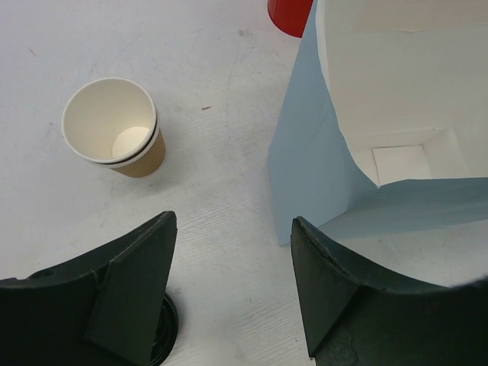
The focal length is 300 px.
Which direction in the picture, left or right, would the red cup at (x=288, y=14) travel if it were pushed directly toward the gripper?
Left
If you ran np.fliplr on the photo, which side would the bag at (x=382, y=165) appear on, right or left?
Left
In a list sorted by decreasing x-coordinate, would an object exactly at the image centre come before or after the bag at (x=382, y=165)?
After
